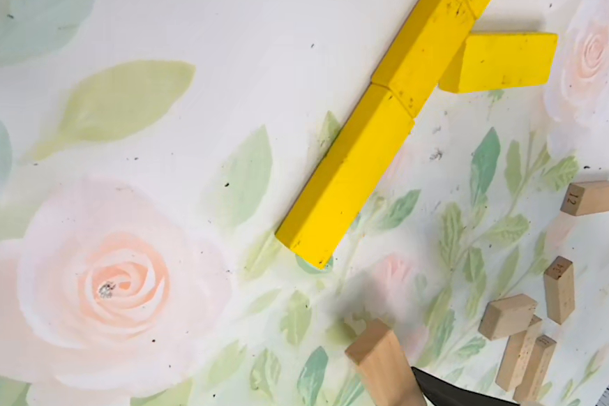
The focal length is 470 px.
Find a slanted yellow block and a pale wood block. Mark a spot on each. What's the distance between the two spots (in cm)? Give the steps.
Slanted yellow block: pixel (439, 22), depth ≈ 23.4 cm
Pale wood block: pixel (379, 356), depth ≈ 28.9 cm
Difference in the image plane ≈ 17.2 cm
Depth difference = 28.9 - 23.4 = 5.5 cm
Straight-line distance = √(difference in the image plane² + depth difference²) = √(17.2² + 5.5²) = 18.1 cm
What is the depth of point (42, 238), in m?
0.180
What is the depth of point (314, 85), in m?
0.223
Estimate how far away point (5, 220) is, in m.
0.170
